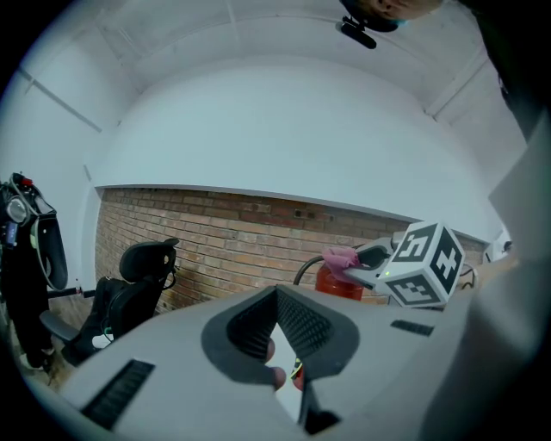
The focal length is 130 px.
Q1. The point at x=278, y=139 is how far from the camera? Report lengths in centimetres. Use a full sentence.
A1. The photo places the point at x=278, y=139 at a depth of 63.0 cm.

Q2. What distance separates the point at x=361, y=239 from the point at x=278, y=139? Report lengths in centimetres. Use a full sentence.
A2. From the point at x=361, y=239 to the point at x=278, y=139 it is 73.9 cm.

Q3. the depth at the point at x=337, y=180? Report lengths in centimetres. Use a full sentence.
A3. The photo places the point at x=337, y=180 at a depth of 58.7 cm.

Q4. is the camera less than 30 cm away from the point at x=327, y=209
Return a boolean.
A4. False

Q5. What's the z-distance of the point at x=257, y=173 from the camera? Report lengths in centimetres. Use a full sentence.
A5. The camera is separated from the point at x=257, y=173 by 61.0 cm.

